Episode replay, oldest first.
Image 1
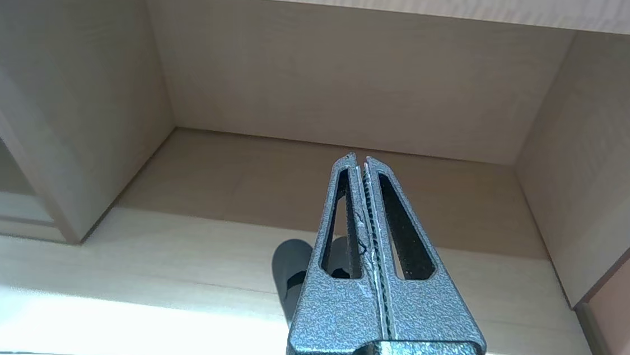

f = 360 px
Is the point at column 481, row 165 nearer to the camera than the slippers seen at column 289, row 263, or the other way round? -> The slippers seen at column 289, row 263 sits closer.
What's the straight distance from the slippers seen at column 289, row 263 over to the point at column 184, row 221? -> Looks like 13.3 inches.
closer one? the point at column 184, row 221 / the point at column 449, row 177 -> The point at column 184, row 221 is closest.
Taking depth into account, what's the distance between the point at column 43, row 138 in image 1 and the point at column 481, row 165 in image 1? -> ~46.5 inches
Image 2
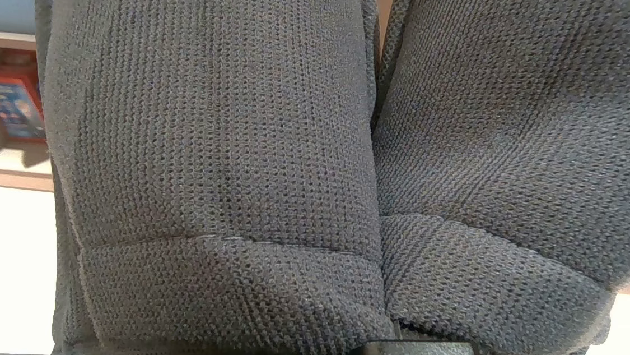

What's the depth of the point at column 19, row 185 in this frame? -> About 38.7 inches from the camera.
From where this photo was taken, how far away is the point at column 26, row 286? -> Depth: 31.2 inches.
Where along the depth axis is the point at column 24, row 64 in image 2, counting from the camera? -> Estimated at 35.4 inches.
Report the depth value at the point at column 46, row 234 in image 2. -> It's roughly 34.7 inches from the lens.
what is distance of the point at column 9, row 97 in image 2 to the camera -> Maybe 36.9 inches.
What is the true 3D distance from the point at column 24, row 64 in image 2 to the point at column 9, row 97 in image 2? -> Around 4.2 inches.
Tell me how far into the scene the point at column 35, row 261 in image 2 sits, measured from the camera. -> The depth is 32.8 inches.
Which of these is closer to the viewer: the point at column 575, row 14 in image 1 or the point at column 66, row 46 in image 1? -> I'd say the point at column 575, row 14 in image 1.
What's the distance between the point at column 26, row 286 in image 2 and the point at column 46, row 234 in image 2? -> The distance is about 5.3 inches.
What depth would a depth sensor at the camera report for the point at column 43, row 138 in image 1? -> 30.0 inches.
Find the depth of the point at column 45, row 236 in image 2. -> Depth: 34.5 inches.
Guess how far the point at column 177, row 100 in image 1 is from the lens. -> Close to 48.2 inches.
